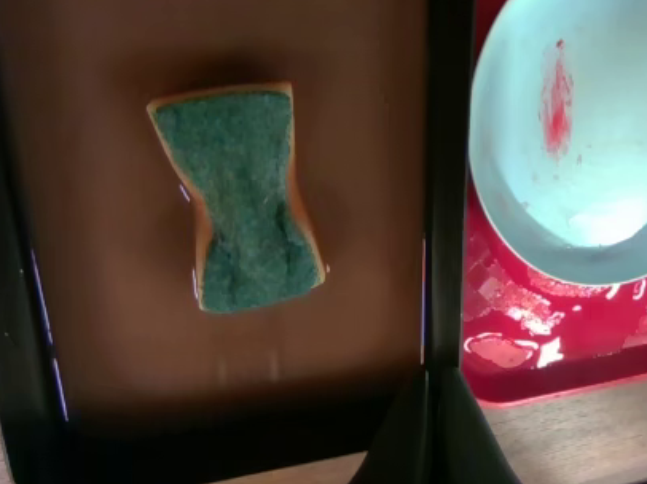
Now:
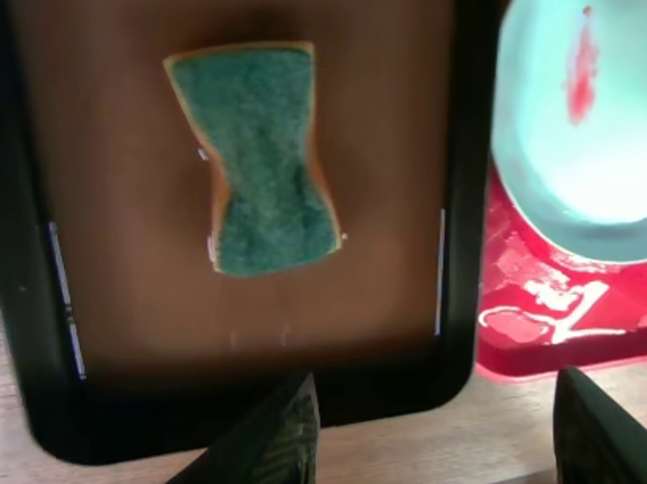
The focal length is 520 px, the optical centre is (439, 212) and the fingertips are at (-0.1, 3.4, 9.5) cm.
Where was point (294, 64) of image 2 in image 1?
[273, 106]
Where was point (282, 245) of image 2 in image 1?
[266, 282]
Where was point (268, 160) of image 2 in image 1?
[250, 199]
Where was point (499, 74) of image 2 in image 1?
[476, 107]
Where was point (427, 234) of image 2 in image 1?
[410, 264]
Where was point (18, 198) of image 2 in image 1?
[2, 237]
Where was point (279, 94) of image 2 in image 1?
[259, 135]
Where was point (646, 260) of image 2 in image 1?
[626, 282]
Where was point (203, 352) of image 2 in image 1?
[191, 389]
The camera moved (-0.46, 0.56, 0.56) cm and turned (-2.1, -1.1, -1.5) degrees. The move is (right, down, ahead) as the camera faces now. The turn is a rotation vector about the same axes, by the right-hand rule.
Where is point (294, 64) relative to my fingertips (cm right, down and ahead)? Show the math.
Match in image 1: (273, 106)
Lens distortion: small
With the camera's turn undone = (273, 106) rotated by (2.1, 1.1, 1.5) degrees = (286, 82)
Parallax in y = 82 - 64 = 18 px
Pixels from centre = 82 - 212 = -130 px
Depth = (focal length * move down - pixels from centre * move ahead) / parallax = (520 * 0.56 - (-130) * 0.56) / 18 = (291.2 - (-72.8)) / 18 = 364 / 18 = 20.2 cm
Right of the camera = (x - centre x) * depth / focal length = (294 - 439) * 20.2 / 520 = -5.6 cm
Down from the camera = (y - centre y) * depth / focal length = (64 - 212) * 20.2 / 520 = -5.7 cm
Offset = (right, down, depth) - fingertips = (-5.6, -5.7, 20.2) - (-0.1, 3.4, 9.5) = (-5.5, -9.1, 10.7) cm
Between the fingers? no
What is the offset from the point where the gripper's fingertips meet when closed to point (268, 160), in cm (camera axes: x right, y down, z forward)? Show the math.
Match in image 1: (250, 199)
Lens distortion: small
With the camera's turn undone = (250, 199) rotated by (2.1, 1.1, 1.5) degrees = (262, 175)
Parallax in y = 175 - 160 = 15 px
Pixels from centre = 175 - 212 = -37 px
Depth = (focal length * move down - pixels from centre * move ahead) / parallax = (520 * 0.56 - (-37) * 0.56) / 15 = (291.2 - (-20.72)) / 15 = 311.92 / 15 = 20.8 cm
Right of the camera = (x - centre x) * depth / focal length = (268 - 439) * 20.8 / 520 = -6.8 cm
Down from the camera = (y - centre y) * depth / focal length = (160 - 212) * 20.8 / 520 = -2.1 cm
Offset = (right, down, depth) - fingertips = (-6.8, -2.1, 20.8) - (-0.1, 3.4, 9.5) = (-6.7, -5.5, 11.3) cm
Between the fingers? no
